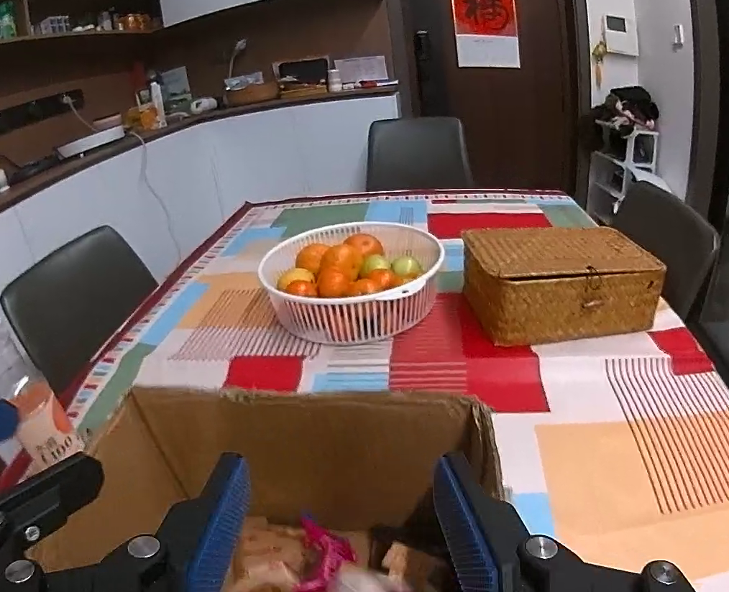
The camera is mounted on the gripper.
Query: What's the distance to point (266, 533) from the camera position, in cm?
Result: roughly 29.4 cm
